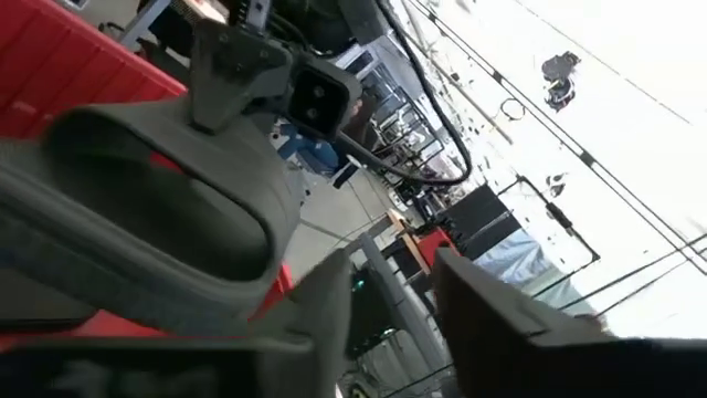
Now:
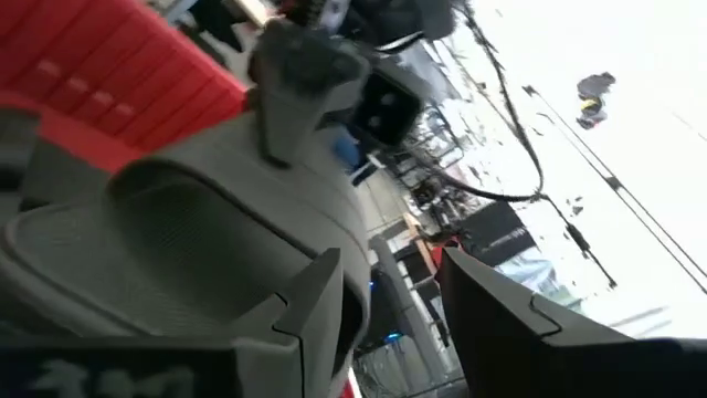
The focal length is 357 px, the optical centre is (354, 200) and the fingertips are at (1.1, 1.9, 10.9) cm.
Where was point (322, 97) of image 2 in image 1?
[249, 83]
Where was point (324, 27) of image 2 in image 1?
[251, 25]
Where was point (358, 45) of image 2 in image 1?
[287, 44]
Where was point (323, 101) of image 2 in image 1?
[249, 85]
